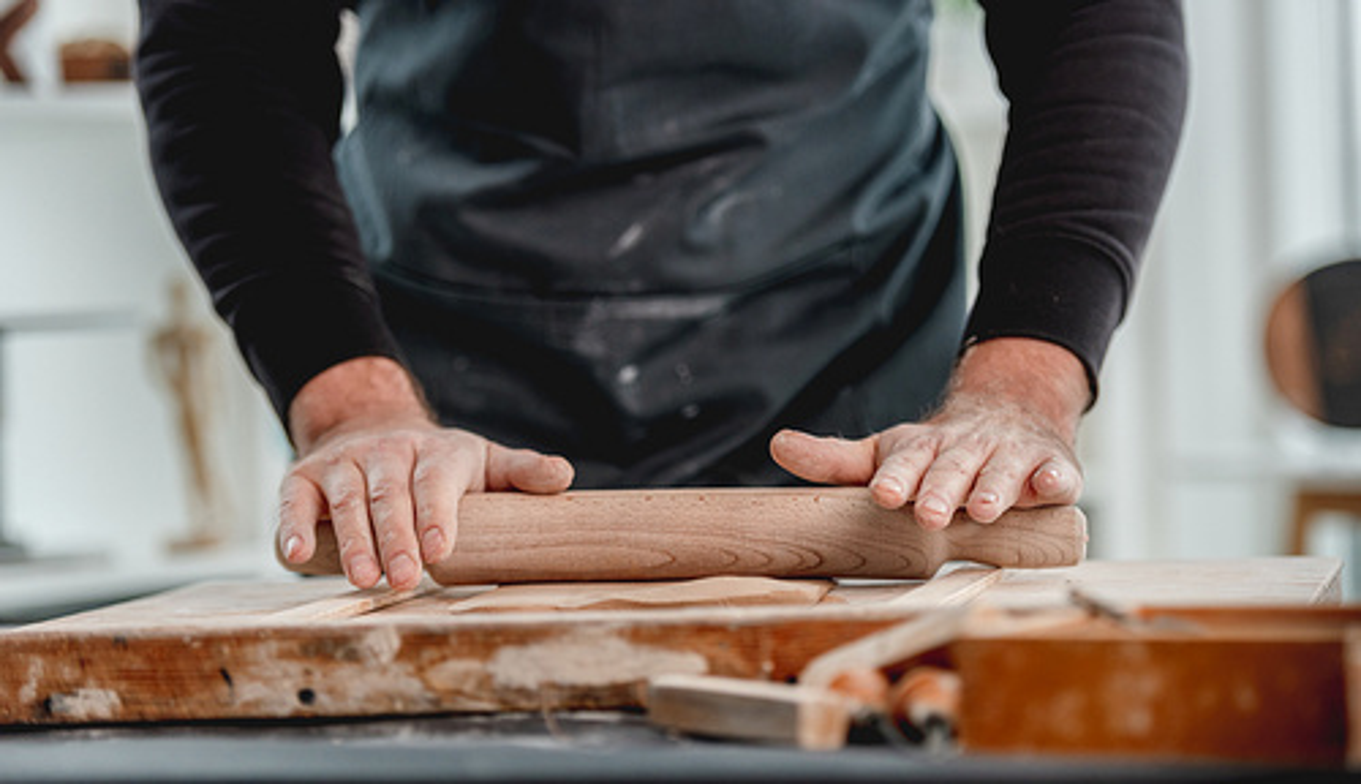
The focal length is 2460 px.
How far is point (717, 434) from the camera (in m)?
1.496
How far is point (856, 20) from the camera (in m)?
1.529
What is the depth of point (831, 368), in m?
1.523
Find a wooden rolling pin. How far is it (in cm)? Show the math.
Location: (728, 537)
Edge pixels: (287, 564), (1081, 537)
Size in pixels = √((1081 − 287)² + (564 − 537)²) = 794 px
Real size ≈ 41.0 cm
Distance = focal length × real size ÷ size in pixels = 2460 × 41.0 ÷ 794 = 127.0 cm
